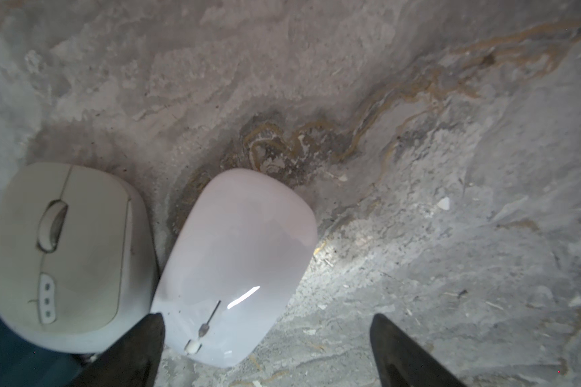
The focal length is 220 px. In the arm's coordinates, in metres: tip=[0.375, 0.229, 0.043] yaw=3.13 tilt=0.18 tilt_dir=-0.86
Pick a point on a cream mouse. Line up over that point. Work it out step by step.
Cream mouse: pixel (69, 249)
Spot straight below the gripper: (270, 314)
Offset right in the image: about -0.079 m
Offset up in the image: about 0.031 m
Image right, in the arm's axes = (cos(yaw), sin(yaw)) = (cos(3.13), sin(3.13)) = (-1.000, 0.012)
Image up, in the arm's axes = (-sin(yaw), cos(yaw)) = (-0.012, -1.000)
Move = offset right * image right + offset up * image up = -0.079 * (-1.000, 0.012) + 0.031 * (-0.012, -1.000) = (0.079, -0.032) m
New position = tip + move = (0.375, 0.229) + (0.079, -0.032) = (0.454, 0.197) m
Length of the move = sqrt(0.079^2 + (-0.032)^2) = 0.085 m
Lined up before moving (within 0.02 m)? 0.085 >= 0.02, so no
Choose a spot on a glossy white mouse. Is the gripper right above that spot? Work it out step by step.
Glossy white mouse: pixel (240, 264)
Spot straight below the gripper: (270, 314)
Offset right in the image: about -0.012 m
Offset up in the image: about 0.025 m
Image right, in the arm's axes = (cos(yaw), sin(yaw)) = (cos(3.13), sin(3.13)) = (-1.000, 0.012)
Image up, in the arm's axes = (-sin(yaw), cos(yaw)) = (-0.012, -1.000)
Move = offset right * image right + offset up * image up = -0.012 * (-1.000, 0.012) + 0.025 * (-0.012, -1.000) = (0.012, -0.025) m
New position = tip + move = (0.375, 0.229) + (0.012, -0.025) = (0.387, 0.204) m
Length of the move = sqrt(0.012^2 + (-0.025)^2) = 0.028 m
Lined up (within 0.02 m)? 0.028 >= 0.02, so no
